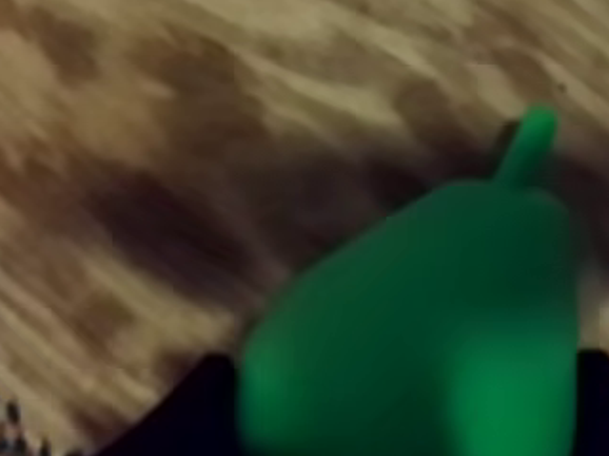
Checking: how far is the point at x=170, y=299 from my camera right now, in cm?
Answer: 20.7
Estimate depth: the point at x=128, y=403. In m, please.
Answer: 0.215
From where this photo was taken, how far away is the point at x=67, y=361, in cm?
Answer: 21.7
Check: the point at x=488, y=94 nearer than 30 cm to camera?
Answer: Yes
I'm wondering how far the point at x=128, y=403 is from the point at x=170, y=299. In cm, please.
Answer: 3.8
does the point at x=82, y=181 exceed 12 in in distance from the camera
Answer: No
